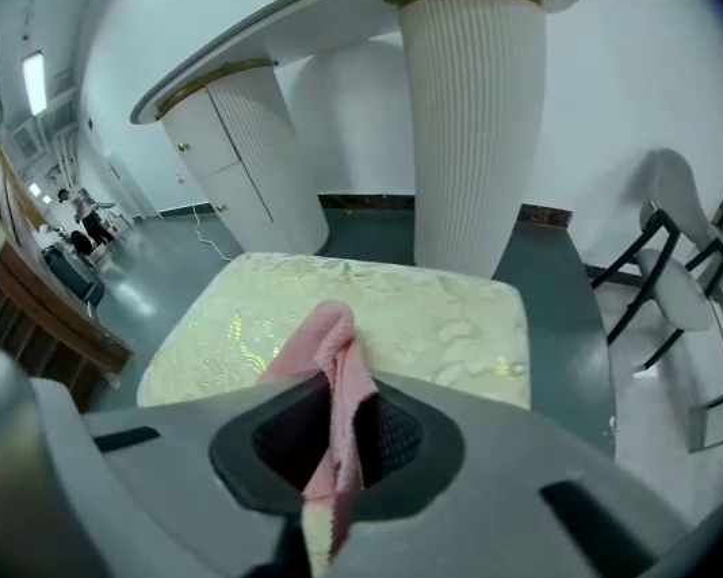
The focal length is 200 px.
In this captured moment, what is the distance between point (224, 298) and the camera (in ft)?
0.658

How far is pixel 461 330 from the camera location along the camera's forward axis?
142 mm

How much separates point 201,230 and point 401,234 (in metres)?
1.538

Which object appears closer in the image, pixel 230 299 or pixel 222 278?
pixel 230 299

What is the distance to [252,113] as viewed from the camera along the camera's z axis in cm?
38.7

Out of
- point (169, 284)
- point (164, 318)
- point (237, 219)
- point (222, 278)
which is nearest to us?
point (222, 278)

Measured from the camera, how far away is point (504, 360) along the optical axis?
4.92 inches

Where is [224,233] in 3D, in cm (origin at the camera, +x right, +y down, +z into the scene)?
(-94.1, -36.8, 117.4)

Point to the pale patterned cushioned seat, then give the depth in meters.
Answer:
(447,320), 0.148 meters

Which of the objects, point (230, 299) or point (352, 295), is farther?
point (230, 299)

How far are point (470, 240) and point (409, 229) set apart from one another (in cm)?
42.4

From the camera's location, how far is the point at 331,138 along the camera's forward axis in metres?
0.772

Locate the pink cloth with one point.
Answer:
(329, 360)

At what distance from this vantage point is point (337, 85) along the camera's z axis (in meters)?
0.573

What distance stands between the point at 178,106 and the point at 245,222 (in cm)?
41.6

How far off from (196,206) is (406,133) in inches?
78.44

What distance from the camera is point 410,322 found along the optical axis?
15.2 centimetres

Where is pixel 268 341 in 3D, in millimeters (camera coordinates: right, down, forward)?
(-77, 46, 160)

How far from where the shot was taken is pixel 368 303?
6.59 inches
